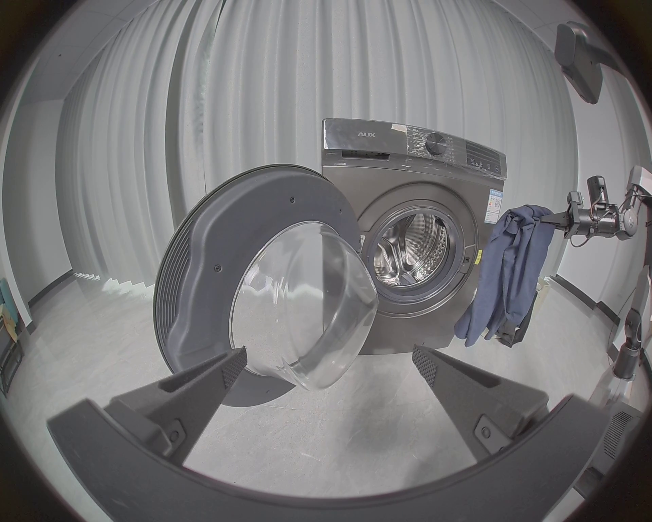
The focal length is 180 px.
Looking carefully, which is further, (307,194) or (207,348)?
(307,194)

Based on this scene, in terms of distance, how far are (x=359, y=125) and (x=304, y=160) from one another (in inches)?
22.00

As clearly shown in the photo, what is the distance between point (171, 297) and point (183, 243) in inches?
2.34

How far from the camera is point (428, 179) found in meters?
0.411

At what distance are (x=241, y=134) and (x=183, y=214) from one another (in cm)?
59.7

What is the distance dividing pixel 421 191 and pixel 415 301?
0.366 meters

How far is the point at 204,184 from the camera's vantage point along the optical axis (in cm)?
84.5

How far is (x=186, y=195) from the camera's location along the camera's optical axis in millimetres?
847

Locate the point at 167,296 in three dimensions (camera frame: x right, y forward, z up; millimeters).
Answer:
(-168, 145, -39)

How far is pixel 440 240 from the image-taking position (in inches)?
21.75

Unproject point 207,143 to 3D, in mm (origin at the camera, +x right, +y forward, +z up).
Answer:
(-663, 760, 654)

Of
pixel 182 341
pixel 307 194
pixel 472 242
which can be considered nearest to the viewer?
pixel 182 341

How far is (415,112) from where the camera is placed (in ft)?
2.384

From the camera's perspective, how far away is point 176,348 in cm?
14.3

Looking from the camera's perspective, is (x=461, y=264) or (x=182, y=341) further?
(x=461, y=264)

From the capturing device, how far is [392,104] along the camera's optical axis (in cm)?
69.7

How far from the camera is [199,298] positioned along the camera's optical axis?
0.156m

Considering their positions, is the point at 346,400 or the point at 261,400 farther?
the point at 346,400

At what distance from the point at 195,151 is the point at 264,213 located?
103.5 cm

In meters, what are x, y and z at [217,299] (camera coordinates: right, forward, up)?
(-0.120, 0.175, -0.044)

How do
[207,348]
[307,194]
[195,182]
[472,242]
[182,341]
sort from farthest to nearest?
[195,182]
[472,242]
[307,194]
[207,348]
[182,341]

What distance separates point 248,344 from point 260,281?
93 millimetres

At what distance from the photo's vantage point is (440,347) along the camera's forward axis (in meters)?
0.679
